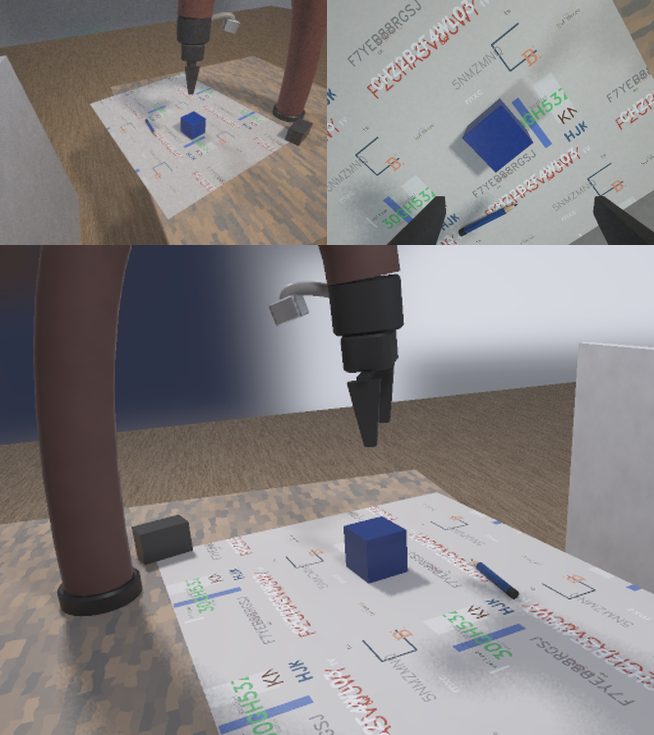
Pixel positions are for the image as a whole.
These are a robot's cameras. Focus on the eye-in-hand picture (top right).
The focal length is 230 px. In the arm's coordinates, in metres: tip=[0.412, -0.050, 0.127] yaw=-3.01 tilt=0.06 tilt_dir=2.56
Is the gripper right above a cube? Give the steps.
Cube: at (497, 136)
Where the gripper would land: (509, 147)
Offset right in the picture ≈ -0.013 m
Offset up in the picture ≈ 0.012 m
Picture right, in the arm's axes = (cos(yaw), sin(yaw)) = (cos(-3.01), sin(-3.01)) = (-0.991, -0.131)
Picture up, in the arm's axes = (-sin(yaw), cos(yaw)) = (0.131, -0.991)
Move = offset right · picture right + offset up · picture up = -0.013 · (-0.991, -0.131) + 0.012 · (0.131, -0.991) = (0.014, -0.010) m
Goal = tip + move = (0.412, -0.050) + (0.014, -0.010) = (0.426, -0.060) m
Distance to move = √(0.014² + (-0.010)²) = 0.017 m
Lined up (within 0.02 m)? 0.017 < 0.02, so yes
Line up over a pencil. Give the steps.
Pencil: at (485, 220)
Where the gripper would land: (509, 147)
Offset right in the picture ≈ -0.028 m
Offset up in the picture ≈ -0.122 m
Picture right, in the arm's axes = (cos(yaw), sin(yaw)) = (cos(-3.01), sin(-3.01)) = (-0.991, -0.131)
Picture up, in the arm's axes = (-sin(yaw), cos(yaw)) = (0.131, -0.991)
Move = offset right · picture right + offset up · picture up = -0.028 · (-0.991, -0.131) + (-0.122) · (0.131, -0.991) = (0.012, 0.125) m
Goal = tip + move = (0.412, -0.050) + (0.012, 0.125) = (0.424, 0.075) m
Distance to move = √(0.012² + 0.125²) = 0.126 m
Lined up to begin with (within 0.02 m)? 0.126 ≥ 0.02, so no
